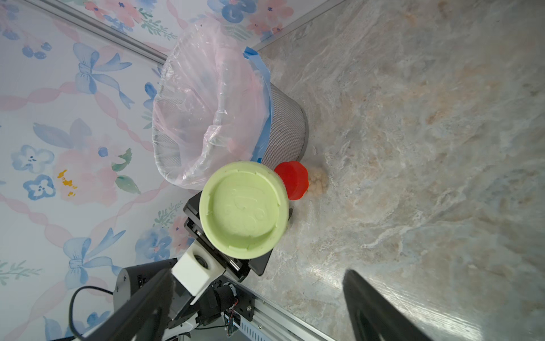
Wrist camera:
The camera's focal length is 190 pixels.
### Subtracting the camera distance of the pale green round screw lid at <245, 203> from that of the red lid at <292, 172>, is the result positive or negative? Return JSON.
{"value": "positive"}

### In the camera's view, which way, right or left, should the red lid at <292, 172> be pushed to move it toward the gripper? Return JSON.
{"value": "left"}

